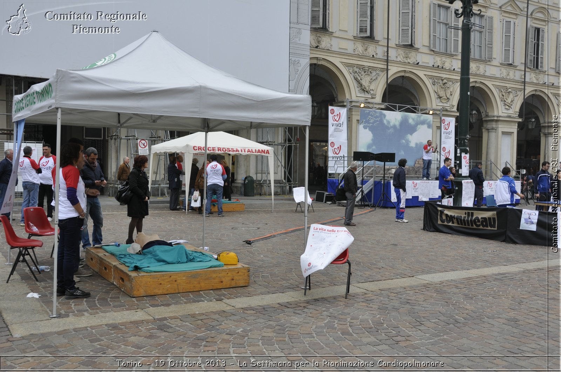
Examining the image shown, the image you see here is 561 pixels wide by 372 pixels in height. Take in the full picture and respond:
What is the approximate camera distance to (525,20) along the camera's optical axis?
32.1 m

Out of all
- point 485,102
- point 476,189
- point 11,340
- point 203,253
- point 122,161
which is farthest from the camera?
point 485,102

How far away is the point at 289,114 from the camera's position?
23.4 feet

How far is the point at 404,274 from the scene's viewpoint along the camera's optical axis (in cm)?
784

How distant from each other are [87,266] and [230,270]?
2.65 metres

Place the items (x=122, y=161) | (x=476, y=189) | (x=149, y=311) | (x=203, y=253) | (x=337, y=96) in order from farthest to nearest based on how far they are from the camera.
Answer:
(x=337, y=96) > (x=122, y=161) > (x=476, y=189) > (x=203, y=253) > (x=149, y=311)

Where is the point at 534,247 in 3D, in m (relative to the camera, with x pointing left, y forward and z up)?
(-5.49, 10.73, -1.34)

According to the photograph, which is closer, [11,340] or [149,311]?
[11,340]

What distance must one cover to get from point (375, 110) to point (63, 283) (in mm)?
20192

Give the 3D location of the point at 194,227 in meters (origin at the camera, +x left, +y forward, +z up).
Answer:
(2.13, 12.31, -1.04)

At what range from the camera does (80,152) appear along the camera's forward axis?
6223 millimetres

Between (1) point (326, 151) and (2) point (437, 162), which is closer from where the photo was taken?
(2) point (437, 162)

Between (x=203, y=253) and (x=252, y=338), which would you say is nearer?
(x=252, y=338)

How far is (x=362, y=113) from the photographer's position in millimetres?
23656

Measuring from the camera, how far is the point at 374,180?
2027 centimetres

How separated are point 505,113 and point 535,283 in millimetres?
27122

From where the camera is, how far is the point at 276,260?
866 centimetres

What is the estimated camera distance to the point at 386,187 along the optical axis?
19781mm

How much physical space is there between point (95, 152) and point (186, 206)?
772 cm

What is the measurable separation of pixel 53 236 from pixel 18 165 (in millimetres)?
3327

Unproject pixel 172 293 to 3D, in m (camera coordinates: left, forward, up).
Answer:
(1.36, 6.25, -1.35)

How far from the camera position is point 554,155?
30875mm

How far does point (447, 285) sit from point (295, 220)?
784cm
